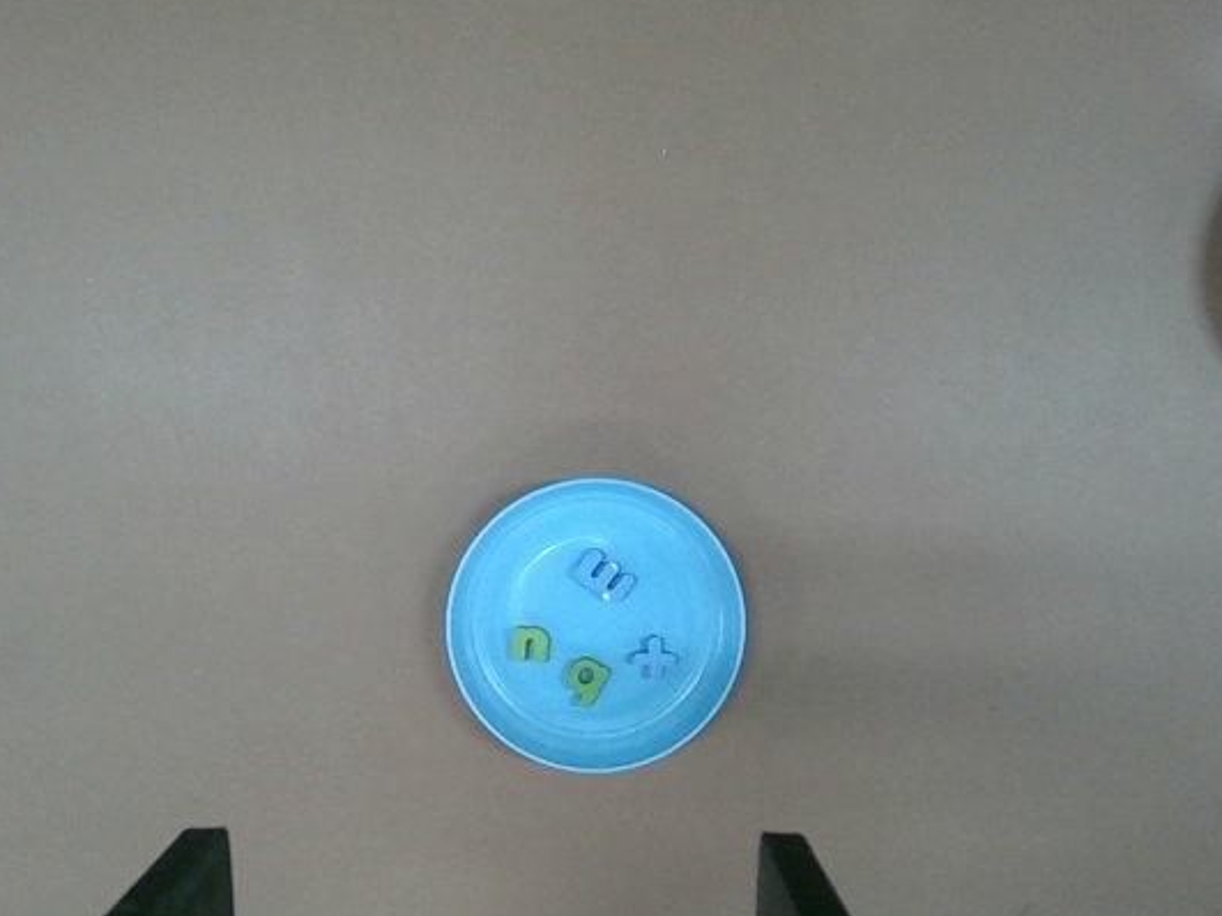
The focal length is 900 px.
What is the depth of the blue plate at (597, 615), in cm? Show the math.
Physical size: about 19.8 cm
Edge pixels: (447, 626), (744, 626)
Size in pixels = 744 - 447 = 297 px
Depth = focal length * physical size / size in pixels = 900 * 19.8 / 297 = 60.0 cm
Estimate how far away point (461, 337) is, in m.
0.60
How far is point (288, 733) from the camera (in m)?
0.62
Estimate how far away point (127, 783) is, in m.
0.63
